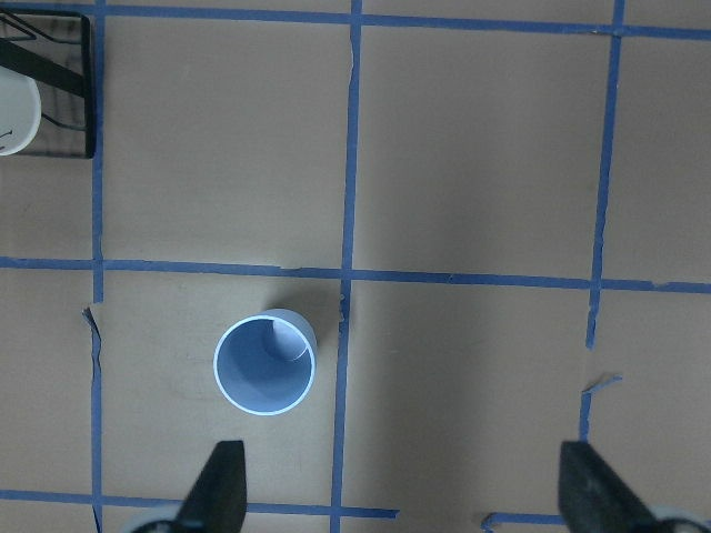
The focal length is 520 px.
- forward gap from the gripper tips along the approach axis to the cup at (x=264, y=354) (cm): 33.2
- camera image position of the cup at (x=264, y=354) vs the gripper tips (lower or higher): higher
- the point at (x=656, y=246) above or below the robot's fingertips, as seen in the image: above
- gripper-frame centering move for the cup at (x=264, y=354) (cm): 10.5 left / 6.4 down
